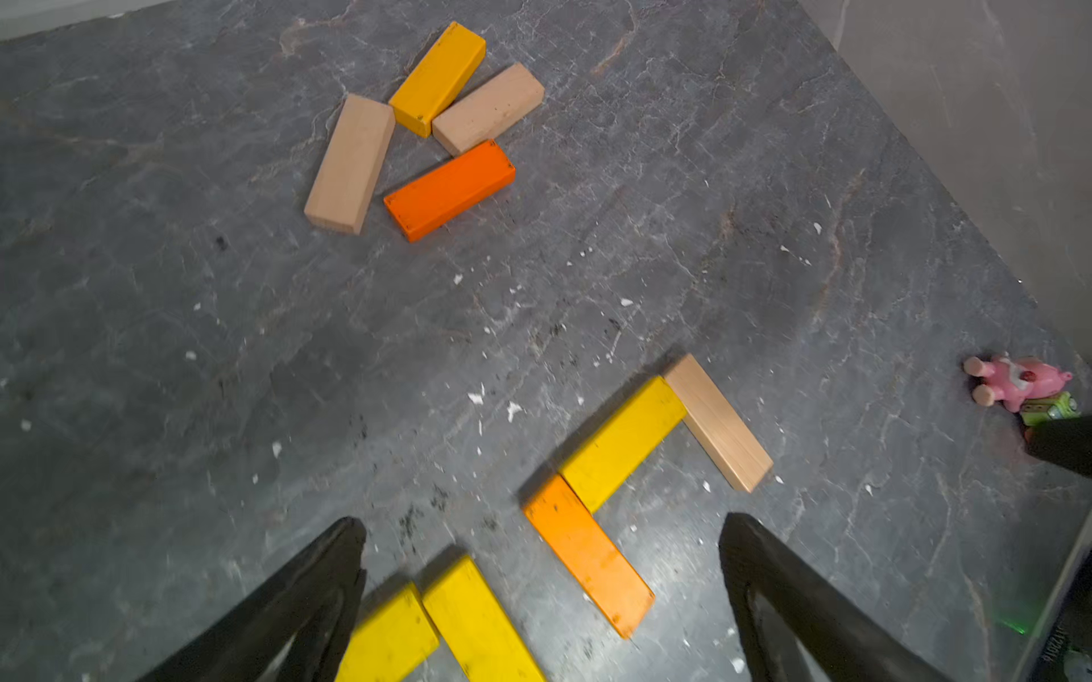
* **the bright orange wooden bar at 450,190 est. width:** 3 centimeters
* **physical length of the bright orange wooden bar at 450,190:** 9 centimeters
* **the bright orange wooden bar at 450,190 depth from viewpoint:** 26 centimeters
